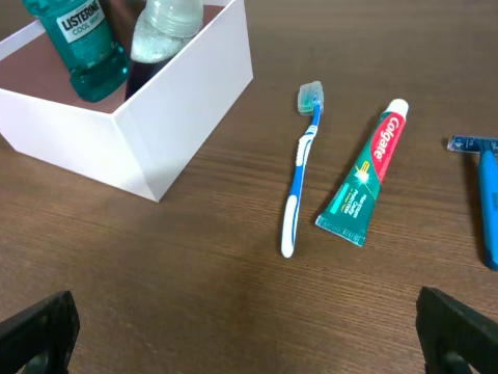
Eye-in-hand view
the toothbrush located at (311, 95) camera range	326 mm
side shift to align with the toothbrush located at (311, 95)	right by 69 mm
the teal bottle left or right of hand	left
Cam-frame fingertip up/down to face the teal bottle	up
gripper advance needed to reach the teal bottle	298 mm
